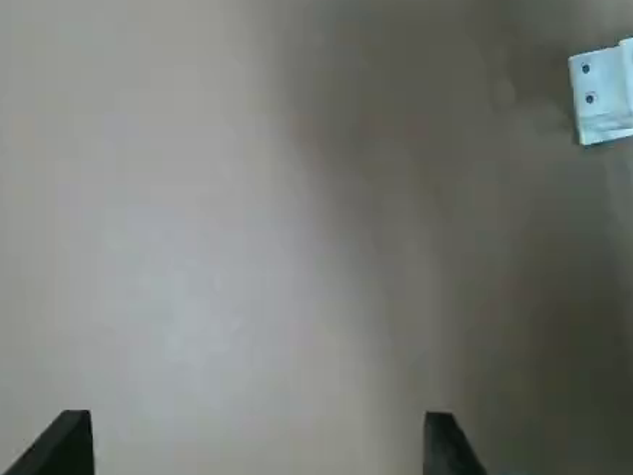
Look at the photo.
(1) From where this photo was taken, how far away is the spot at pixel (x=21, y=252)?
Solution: Around 23.6 in.
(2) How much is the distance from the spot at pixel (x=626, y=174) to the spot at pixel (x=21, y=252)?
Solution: Around 27.1 in.
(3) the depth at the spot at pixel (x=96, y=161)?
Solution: Around 23.4 in.
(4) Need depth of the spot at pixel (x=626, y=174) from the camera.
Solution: Around 26.0 in.
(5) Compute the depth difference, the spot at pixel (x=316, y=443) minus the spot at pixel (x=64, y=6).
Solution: Around 3.8 in.
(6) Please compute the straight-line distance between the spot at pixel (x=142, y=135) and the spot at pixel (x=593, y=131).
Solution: Around 19.5 in.
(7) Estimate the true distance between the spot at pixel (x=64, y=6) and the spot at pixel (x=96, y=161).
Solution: Around 6.4 in.
